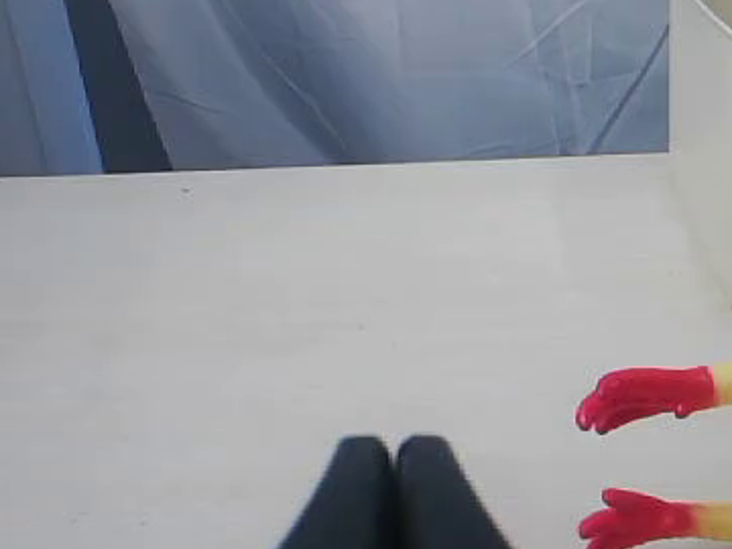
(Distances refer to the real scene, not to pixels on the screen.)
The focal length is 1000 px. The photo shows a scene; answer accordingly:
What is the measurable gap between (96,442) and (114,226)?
0.221m

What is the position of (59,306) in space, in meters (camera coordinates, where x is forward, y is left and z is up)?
(0.557, 0.168, -0.017)

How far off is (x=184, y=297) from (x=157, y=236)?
84 millimetres

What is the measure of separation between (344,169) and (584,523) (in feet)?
1.283

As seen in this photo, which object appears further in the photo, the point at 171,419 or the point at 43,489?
the point at 171,419

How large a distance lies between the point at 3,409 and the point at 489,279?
25.5 centimetres

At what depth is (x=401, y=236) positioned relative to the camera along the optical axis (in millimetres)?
602

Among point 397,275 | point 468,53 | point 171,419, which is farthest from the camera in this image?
point 468,53

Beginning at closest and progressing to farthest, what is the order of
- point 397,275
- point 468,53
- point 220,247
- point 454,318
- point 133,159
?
point 454,318, point 397,275, point 220,247, point 468,53, point 133,159

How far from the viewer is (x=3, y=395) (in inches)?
19.11

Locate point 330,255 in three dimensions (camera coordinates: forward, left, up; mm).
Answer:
(587, 21, 11)

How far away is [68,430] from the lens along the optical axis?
0.458 metres

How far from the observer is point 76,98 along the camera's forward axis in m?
1.066

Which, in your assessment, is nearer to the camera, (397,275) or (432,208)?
(397,275)

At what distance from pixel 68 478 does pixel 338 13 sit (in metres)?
0.517

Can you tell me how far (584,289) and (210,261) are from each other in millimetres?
217

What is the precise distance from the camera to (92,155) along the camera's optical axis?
1.098 m

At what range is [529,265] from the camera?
22.01 inches

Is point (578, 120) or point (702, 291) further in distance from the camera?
point (578, 120)

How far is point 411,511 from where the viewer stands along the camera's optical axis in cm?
9.6

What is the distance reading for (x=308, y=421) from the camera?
0.451m

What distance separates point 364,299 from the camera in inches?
21.21

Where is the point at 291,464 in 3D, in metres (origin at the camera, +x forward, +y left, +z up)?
(0.426, 0.031, -0.080)
